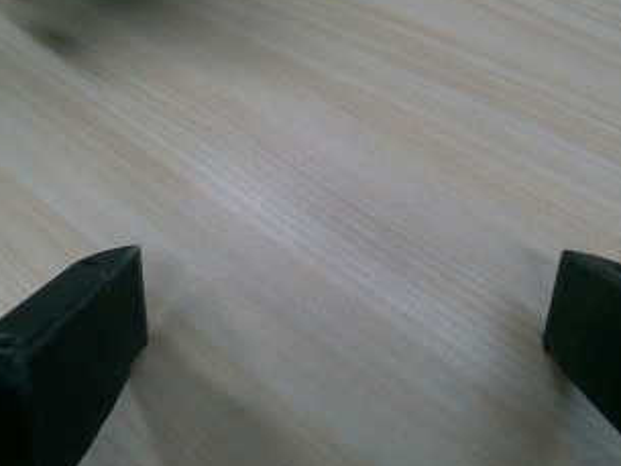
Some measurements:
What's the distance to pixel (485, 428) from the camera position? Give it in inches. 4 inches
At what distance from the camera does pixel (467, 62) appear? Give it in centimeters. 14 centimeters
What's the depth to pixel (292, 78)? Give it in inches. 5 inches
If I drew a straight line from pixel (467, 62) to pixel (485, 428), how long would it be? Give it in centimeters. 11 centimeters
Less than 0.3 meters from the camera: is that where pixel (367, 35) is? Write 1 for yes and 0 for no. 1
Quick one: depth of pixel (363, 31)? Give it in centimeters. 15 centimeters
